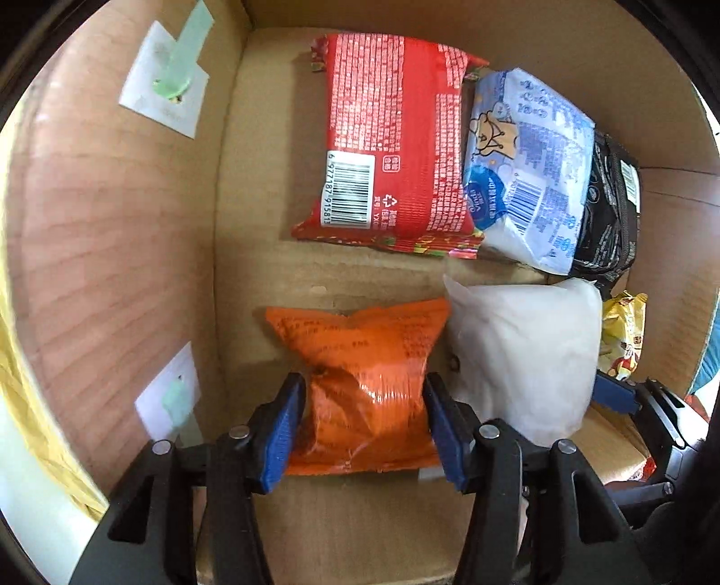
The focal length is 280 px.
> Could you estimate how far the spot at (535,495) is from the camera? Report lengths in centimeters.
5.9 centimetres
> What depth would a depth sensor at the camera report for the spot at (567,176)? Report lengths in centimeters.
9.7 centimetres
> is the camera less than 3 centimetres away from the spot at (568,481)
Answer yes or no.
no
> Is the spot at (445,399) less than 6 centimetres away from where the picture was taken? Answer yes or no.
no
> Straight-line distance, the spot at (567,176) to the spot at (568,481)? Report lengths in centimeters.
13.0 centimetres
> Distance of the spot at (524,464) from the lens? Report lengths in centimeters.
6.3 centimetres
